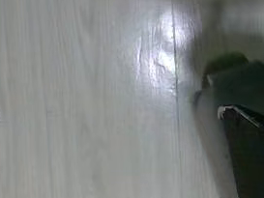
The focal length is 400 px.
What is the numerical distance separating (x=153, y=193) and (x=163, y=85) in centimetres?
15.3

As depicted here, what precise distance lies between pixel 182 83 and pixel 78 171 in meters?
0.19

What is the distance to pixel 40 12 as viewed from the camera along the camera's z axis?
529 mm

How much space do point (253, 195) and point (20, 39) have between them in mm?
484

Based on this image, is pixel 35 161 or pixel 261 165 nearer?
pixel 261 165

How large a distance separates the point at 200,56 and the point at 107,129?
0.526 feet

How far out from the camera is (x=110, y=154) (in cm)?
56.3

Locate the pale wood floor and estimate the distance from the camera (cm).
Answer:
(58,144), 56.6 cm

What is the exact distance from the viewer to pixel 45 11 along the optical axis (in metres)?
0.53

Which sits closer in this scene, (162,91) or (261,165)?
(261,165)

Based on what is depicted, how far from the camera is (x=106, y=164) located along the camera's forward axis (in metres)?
0.57

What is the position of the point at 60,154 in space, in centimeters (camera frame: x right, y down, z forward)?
(-10.3, 7.9, 56.9)

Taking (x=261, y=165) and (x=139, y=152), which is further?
(x=139, y=152)

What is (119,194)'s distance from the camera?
575 mm

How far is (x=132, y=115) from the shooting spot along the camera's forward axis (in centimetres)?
54.9

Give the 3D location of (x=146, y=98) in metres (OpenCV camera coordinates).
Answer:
(0.018, -0.002, 0.543)

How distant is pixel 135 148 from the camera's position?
1.833 feet

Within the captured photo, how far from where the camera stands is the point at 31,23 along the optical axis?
53.3 centimetres
